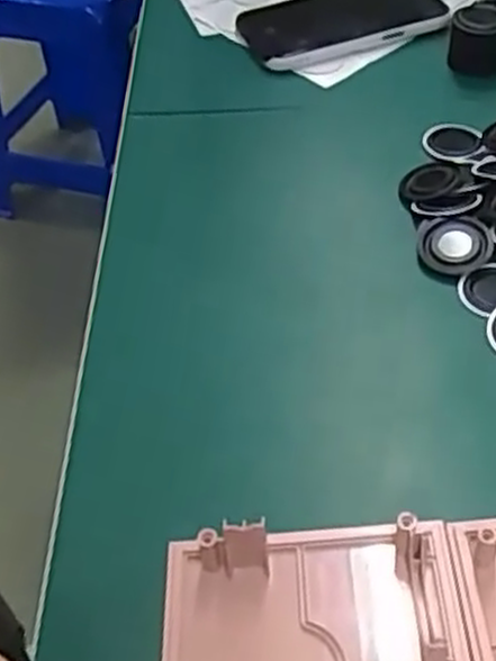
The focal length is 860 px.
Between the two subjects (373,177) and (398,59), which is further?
(398,59)

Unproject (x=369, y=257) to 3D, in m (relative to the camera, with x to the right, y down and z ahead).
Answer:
(0.066, -0.040, 0.464)

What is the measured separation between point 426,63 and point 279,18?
118 millimetres

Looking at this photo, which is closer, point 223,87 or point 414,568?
point 414,568

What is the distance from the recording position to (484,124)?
0.53 metres

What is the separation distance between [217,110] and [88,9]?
94.2cm

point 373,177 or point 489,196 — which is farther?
point 373,177

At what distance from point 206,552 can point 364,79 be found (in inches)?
14.75

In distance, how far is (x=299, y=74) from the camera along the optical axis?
0.59 meters

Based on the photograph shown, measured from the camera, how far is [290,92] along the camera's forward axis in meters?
0.58

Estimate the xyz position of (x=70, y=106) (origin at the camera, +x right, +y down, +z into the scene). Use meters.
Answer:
(-0.370, -0.473, 1.815)

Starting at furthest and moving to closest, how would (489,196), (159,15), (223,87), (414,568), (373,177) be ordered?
(159,15), (223,87), (373,177), (489,196), (414,568)

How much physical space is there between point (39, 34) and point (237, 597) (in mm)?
1347

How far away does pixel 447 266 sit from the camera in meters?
0.45

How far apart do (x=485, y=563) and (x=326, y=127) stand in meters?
0.32

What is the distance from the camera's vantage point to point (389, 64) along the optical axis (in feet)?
1.98

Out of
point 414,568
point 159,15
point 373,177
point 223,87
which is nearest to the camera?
point 414,568

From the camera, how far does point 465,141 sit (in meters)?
0.52

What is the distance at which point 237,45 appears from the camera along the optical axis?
2.017 feet

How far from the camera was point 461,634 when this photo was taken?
31.4cm

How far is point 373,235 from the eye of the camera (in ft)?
1.57

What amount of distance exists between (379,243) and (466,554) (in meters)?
0.19

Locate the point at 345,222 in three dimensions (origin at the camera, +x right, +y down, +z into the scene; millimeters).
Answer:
(56, -63, 490)
